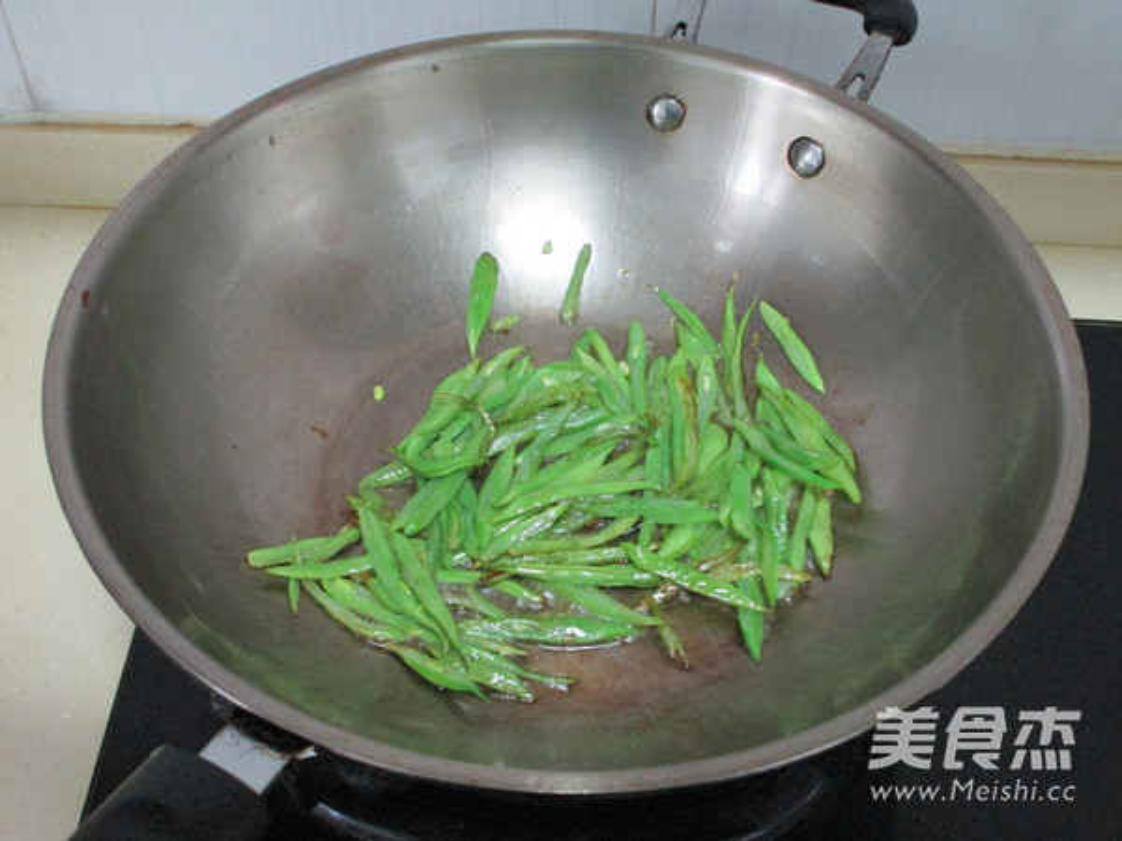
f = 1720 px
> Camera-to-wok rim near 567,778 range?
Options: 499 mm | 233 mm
499 mm
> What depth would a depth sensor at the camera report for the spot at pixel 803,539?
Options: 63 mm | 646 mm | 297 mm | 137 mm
646 mm
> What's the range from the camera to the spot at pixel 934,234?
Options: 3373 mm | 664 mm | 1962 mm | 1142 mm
664 mm
